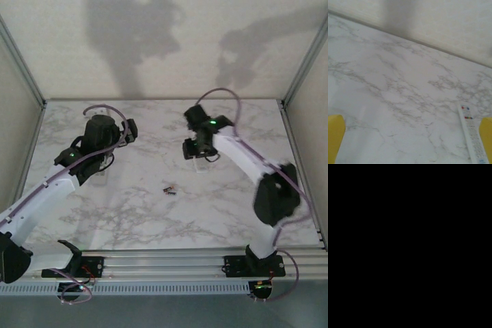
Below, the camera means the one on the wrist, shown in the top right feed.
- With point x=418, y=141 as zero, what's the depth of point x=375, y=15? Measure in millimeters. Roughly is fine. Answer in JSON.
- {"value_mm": 111}
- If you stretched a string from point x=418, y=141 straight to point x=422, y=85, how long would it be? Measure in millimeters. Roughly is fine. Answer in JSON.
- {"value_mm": 174}
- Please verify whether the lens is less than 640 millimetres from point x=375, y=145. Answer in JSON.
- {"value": true}
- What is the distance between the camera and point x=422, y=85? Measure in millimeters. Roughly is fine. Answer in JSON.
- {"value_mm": 448}
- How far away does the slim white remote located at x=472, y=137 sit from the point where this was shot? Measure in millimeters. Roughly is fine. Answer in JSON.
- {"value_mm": 391}
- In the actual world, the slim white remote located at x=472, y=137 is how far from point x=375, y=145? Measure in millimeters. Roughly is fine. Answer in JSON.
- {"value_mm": 274}
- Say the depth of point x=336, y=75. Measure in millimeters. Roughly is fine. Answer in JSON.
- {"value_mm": 366}
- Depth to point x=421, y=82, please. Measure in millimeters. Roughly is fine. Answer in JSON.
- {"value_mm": 454}
